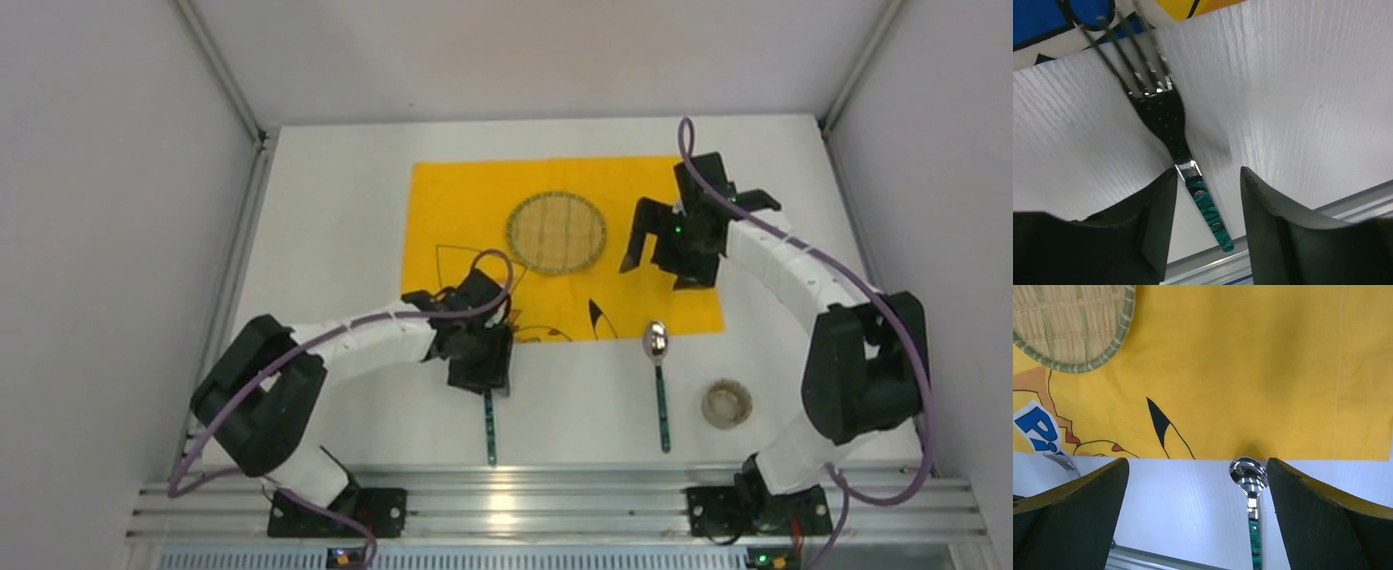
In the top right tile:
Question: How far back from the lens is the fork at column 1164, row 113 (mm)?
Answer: 118

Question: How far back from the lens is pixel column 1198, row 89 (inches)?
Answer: 4.5

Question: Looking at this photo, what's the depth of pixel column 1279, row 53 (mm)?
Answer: 115

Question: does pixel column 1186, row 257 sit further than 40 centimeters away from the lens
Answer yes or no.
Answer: No.

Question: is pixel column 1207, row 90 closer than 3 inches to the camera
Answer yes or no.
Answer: No.

